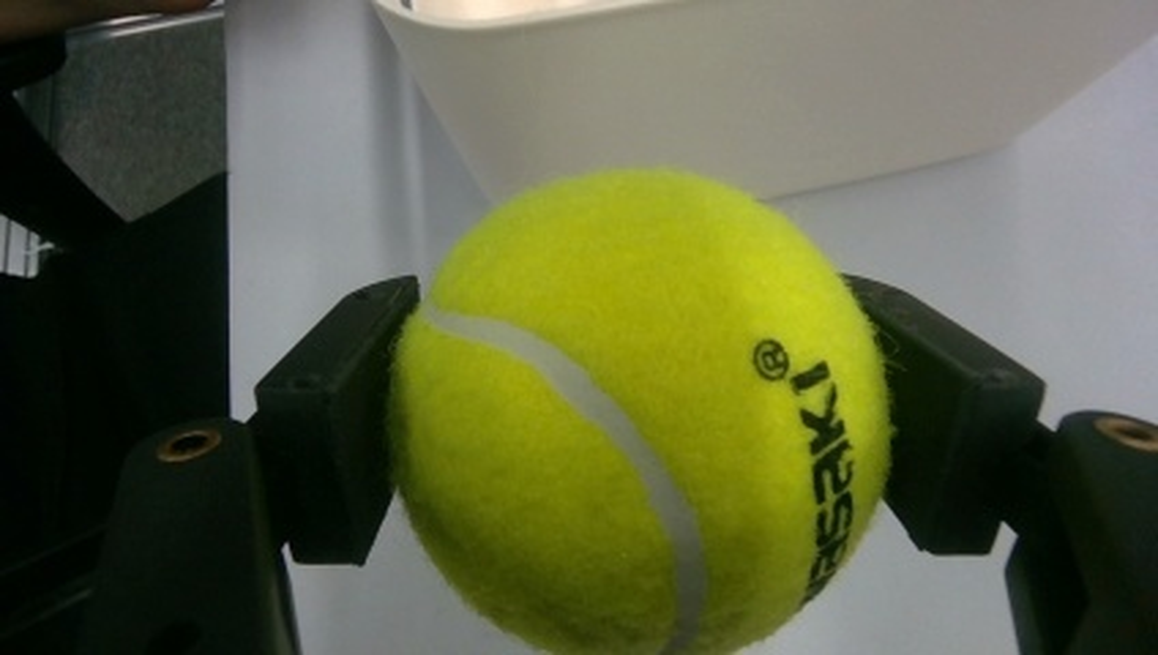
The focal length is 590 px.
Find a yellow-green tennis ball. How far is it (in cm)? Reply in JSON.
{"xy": [640, 397], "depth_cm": 6.4}
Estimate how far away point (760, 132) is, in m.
0.197
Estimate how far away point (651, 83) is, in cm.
15.8
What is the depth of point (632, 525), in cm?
6.6
